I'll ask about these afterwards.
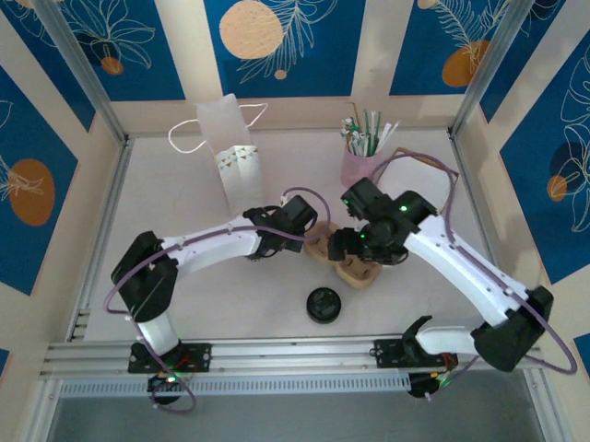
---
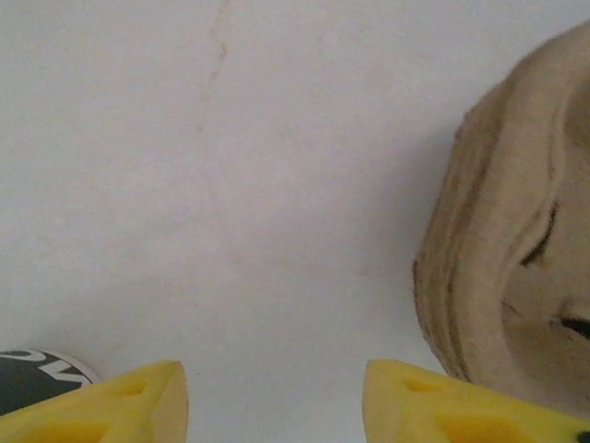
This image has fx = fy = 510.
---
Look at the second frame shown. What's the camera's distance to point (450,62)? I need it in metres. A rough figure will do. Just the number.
0.19
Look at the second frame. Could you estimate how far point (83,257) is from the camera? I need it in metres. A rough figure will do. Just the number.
0.18
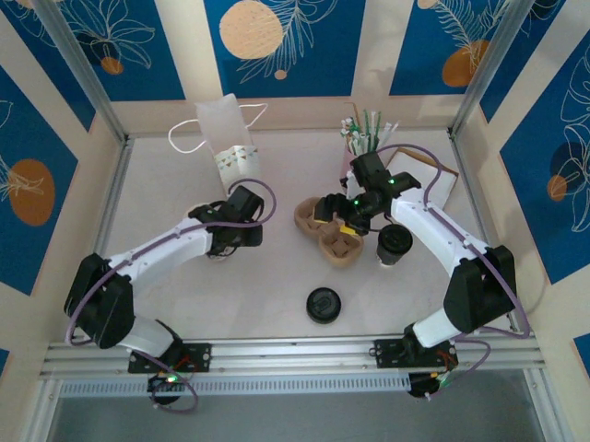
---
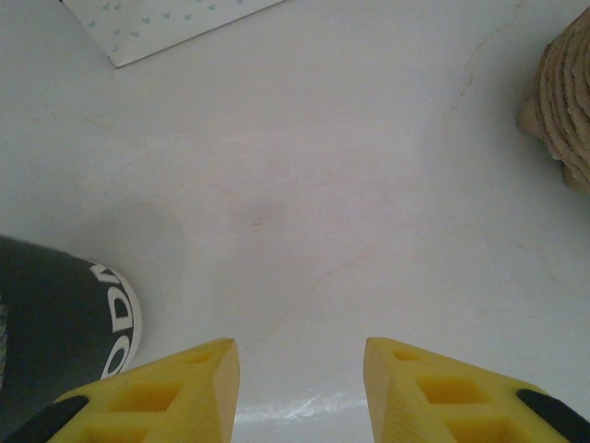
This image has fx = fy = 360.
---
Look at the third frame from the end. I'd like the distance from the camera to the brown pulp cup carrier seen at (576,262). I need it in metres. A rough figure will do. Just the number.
0.15
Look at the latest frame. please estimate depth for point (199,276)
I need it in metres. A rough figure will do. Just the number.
0.19
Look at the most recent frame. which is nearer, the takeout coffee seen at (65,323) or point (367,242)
takeout coffee seen at (65,323)
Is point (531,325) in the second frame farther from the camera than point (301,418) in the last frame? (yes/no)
no
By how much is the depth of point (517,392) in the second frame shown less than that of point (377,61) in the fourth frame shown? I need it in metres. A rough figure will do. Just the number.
0.09
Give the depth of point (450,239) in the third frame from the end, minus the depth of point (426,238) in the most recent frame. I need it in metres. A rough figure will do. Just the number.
-0.08
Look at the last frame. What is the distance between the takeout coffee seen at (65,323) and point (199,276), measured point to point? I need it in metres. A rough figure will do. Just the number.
0.08
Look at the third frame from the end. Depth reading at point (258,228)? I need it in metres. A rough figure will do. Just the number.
0.19
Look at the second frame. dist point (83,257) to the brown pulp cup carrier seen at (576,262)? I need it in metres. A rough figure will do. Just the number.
0.16
